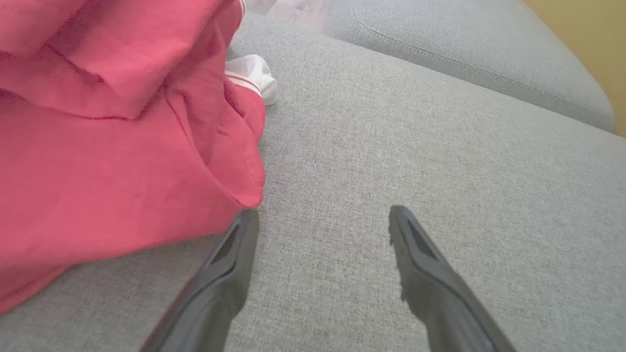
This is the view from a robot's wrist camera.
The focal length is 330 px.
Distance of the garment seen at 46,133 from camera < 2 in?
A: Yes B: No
B
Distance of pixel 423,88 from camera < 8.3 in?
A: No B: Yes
A
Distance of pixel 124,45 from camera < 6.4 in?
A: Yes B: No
A
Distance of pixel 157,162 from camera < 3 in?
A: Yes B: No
B
